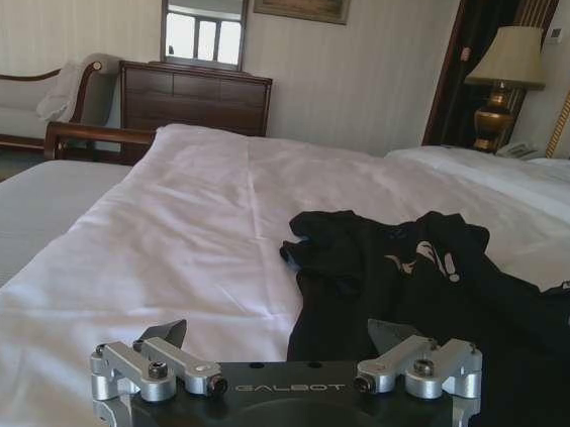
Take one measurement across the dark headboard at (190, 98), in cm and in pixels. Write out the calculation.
Real size ≈ 112.8 cm
Opposite edges: (122, 95), (268, 102)
Size in pixels = √((268 - 122)² + (102 - 95)²) = 146 px
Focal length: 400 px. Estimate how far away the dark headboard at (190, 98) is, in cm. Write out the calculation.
Depth = focal length × real size / size in pixels = 400 × 112.8 / 146 = 309.0 cm
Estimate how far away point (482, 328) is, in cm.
45.3
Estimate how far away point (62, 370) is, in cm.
32.4
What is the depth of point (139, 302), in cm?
41.9
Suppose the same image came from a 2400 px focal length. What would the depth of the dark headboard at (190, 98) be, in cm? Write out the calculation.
Depth = focal length × real size / size in pixels = 2400 × 112.8 / 146 = 1854.2 cm
